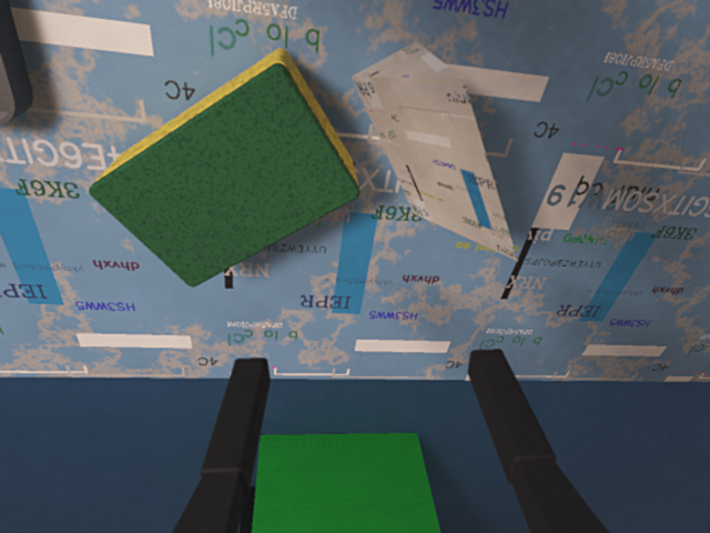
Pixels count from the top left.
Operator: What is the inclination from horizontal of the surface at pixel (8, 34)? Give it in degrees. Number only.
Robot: 90
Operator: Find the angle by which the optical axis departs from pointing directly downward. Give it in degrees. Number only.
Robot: 37
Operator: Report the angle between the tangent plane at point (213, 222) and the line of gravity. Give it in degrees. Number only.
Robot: 90
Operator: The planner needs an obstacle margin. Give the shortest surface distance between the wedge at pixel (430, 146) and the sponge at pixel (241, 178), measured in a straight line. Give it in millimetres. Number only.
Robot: 16
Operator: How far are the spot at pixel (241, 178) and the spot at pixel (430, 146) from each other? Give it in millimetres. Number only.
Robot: 78
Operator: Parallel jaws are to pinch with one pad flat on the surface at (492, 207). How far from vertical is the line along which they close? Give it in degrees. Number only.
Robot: 65
